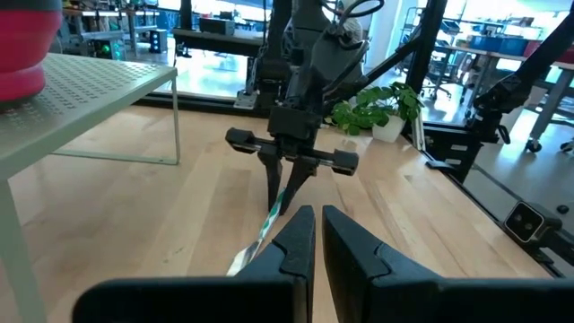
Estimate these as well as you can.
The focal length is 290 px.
measured depth of the point at column 221, row 161 ... 19.9 inches
camera-to-point at column 231, row 121 distance ... 27.5 inches
est. distance the point at column 305, row 94 to the point at column 221, row 161 ... 8.3 inches
line length the point at column 231, row 121 to the point at column 46, row 234 ... 17.6 inches
the point at column 240, row 264 range from camera ... 11.9 inches
